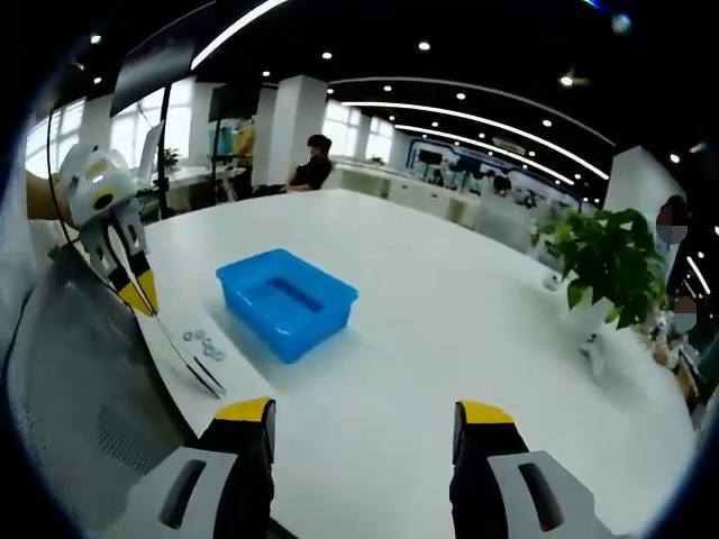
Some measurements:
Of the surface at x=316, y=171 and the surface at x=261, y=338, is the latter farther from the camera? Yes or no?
no

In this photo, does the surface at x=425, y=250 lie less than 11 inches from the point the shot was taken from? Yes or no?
no

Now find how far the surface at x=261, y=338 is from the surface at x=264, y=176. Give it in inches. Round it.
approx. 187 inches

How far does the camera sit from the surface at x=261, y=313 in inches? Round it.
approx. 9 inches

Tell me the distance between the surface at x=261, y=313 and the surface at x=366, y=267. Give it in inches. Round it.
approx. 11 inches

